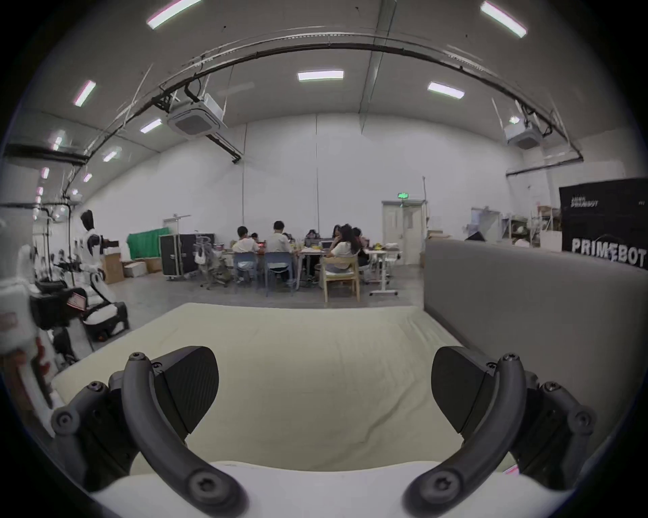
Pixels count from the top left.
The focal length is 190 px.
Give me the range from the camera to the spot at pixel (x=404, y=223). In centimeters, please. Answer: Approx. 617.3 centimeters
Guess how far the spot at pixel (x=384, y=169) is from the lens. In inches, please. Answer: Approx. 228.2 inches
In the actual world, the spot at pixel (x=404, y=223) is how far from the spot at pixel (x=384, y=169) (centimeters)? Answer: Approx. 197.3 centimeters
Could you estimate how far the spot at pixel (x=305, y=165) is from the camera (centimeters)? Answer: Approx. 589.3 centimeters
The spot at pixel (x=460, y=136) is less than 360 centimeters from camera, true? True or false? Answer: False
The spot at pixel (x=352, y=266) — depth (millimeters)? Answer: Approx. 3243 millimeters
